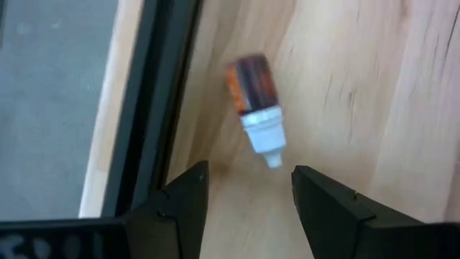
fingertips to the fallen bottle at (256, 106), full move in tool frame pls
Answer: You'd move 0.0 centimetres to the right, 3.2 centimetres up and 0.2 centimetres back.
